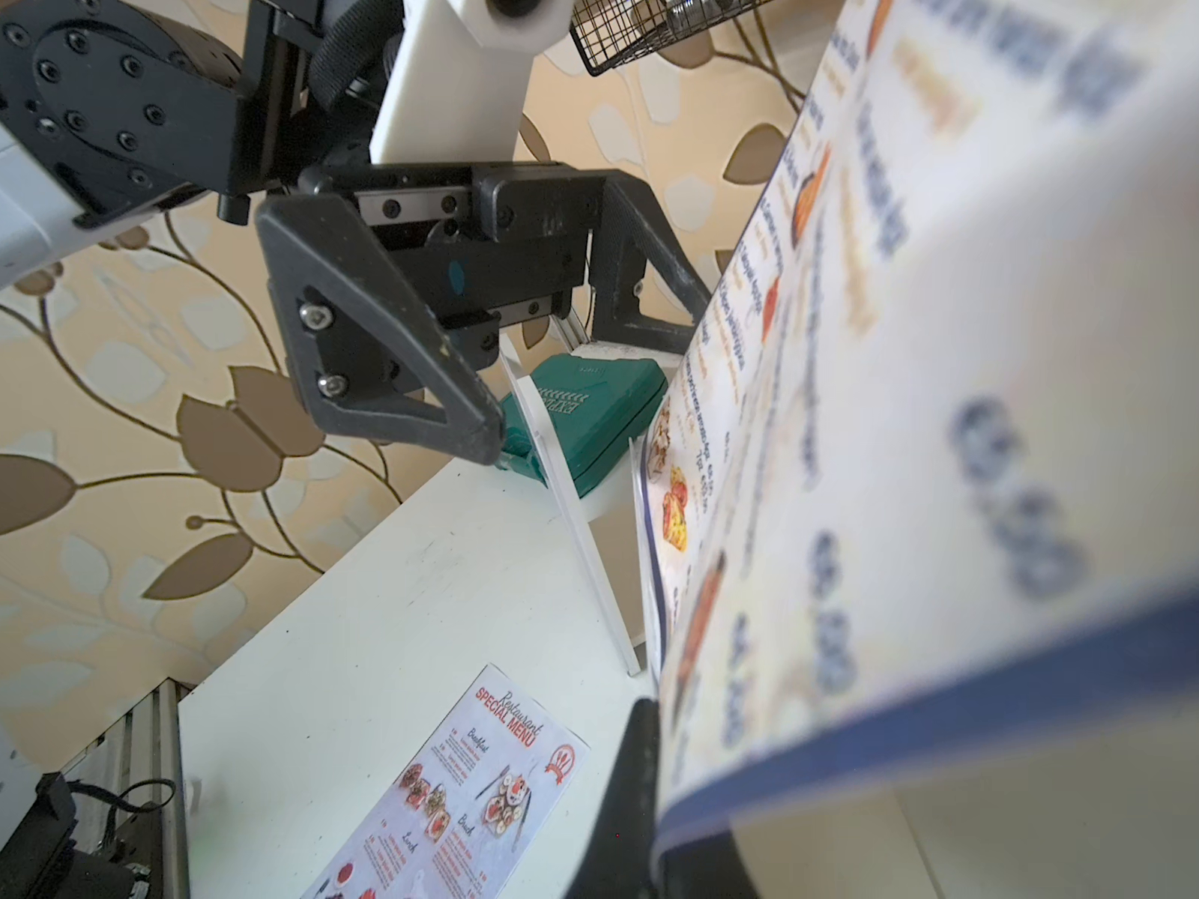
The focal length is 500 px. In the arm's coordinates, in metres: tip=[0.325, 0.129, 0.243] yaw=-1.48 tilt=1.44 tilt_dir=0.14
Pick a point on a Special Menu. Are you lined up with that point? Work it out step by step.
Special Menu: at (462, 784)
Spot straight below the gripper: below the picture
Gap right in the picture ≈ -0.255 m
Gap up in the picture ≈ 0.123 m
Picture right, in the arm's axes = (cos(yaw), sin(yaw)) = (cos(-1.48), sin(-1.48)) = (0.091, -0.996)
Picture up, in the arm's axes = (-sin(yaw), cos(yaw)) = (0.996, 0.091)
Move = gap right × picture right + gap up × picture up = -0.255 × (0.091, -0.996) + 0.123 × (0.996, 0.091) = (0.099, 0.265) m
Goal = tip + move = (0.325, 0.129) + (0.099, 0.265) = (0.424, 0.394) m
Distance to move = √(0.099² + 0.265²) = 0.283 m
Lined up (within 0.02 m)? 0.283 ≥ 0.02, so no
